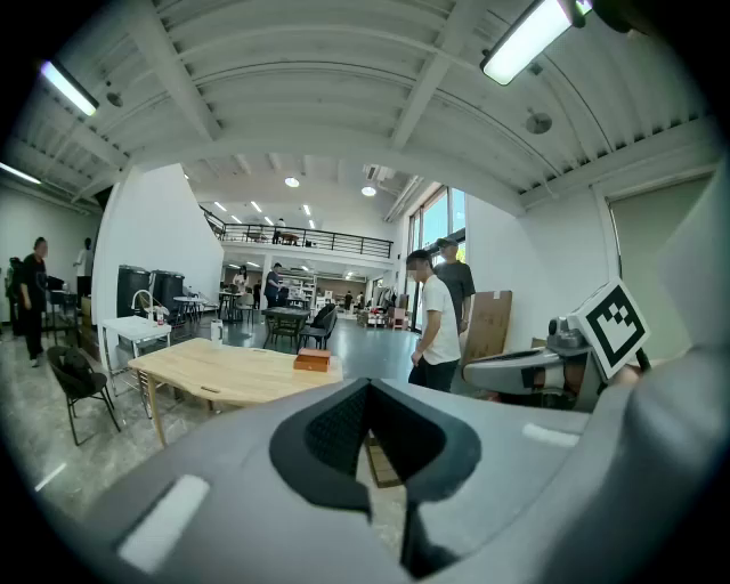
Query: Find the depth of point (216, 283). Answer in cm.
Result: about 426.4 cm
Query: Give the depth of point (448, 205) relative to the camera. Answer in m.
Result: about 3.919 m
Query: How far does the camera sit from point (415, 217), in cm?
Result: about 595.9 cm
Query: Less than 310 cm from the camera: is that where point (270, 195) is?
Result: no
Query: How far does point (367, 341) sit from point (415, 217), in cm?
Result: about 481.4 cm
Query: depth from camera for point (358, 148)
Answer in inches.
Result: about 51.9 in
